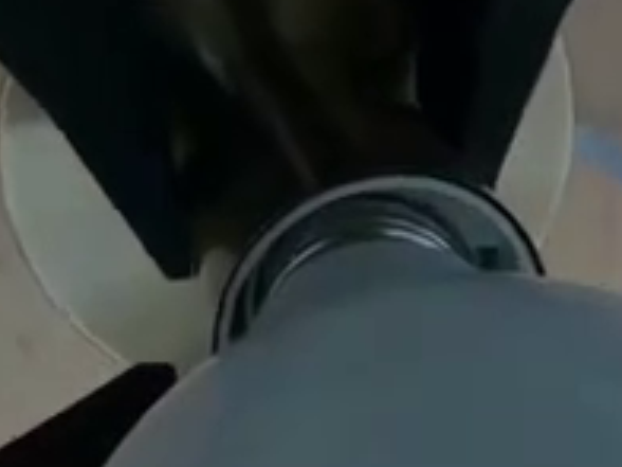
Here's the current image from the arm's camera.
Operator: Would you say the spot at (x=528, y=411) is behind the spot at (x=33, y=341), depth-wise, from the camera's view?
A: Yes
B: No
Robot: B
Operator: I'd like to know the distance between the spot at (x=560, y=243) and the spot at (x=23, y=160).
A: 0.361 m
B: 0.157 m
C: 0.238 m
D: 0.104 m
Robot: D
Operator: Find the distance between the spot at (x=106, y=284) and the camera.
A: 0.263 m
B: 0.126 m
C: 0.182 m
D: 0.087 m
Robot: C
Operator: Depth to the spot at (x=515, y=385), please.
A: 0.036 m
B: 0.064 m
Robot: B
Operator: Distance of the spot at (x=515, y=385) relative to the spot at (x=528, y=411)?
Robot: 0.002 m
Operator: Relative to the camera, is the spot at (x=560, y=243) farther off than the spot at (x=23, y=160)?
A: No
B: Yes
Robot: B
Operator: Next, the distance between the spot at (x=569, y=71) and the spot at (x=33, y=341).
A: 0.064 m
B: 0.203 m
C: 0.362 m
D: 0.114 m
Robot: D
